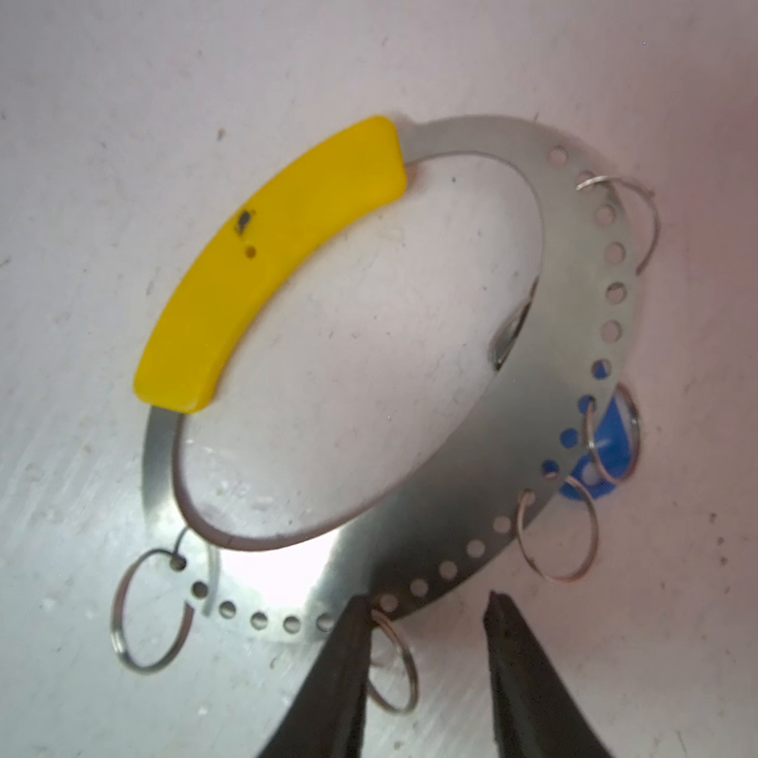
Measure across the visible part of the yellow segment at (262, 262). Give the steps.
Real size ≈ 8.4 cm
Edge pixels: (139, 396), (392, 124)
Size in pixels = sqrt((392 - 139)^2 + (396 - 124)^2) = 371 px
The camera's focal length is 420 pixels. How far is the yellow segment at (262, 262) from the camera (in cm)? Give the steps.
Distance from the camera = focal length * real size / size in pixels = 420 * 8.4 / 371 = 9.5 cm
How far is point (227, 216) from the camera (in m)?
0.102
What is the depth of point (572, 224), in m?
0.105
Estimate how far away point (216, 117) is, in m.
0.101
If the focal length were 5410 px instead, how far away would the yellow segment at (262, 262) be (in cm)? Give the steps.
Distance from the camera = focal length * real size / size in pixels = 5410 * 8.4 / 371 = 122.5 cm
